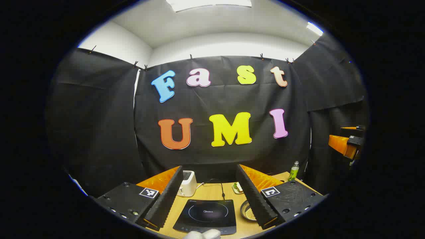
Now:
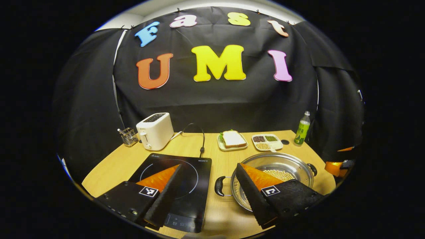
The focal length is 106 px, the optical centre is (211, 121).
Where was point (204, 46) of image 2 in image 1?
[219, 114]
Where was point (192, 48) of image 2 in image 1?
[210, 117]
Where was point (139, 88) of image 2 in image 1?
[163, 146]
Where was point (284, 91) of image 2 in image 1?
[281, 143]
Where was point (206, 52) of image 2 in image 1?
[220, 121]
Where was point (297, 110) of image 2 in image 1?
[292, 155]
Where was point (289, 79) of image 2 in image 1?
[285, 134]
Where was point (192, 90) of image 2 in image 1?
[210, 153]
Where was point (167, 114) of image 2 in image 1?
[193, 172]
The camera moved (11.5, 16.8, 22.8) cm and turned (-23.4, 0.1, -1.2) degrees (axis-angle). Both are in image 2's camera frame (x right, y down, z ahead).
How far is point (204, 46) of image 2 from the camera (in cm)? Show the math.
Match in image 1: (219, 114)
Lens distortion: too large to triangulate
Estimated depth ≈ 55.3 cm
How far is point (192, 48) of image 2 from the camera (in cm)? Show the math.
Match in image 1: (210, 117)
Lens distortion: too large to triangulate
Estimated depth ≈ 55.8 cm
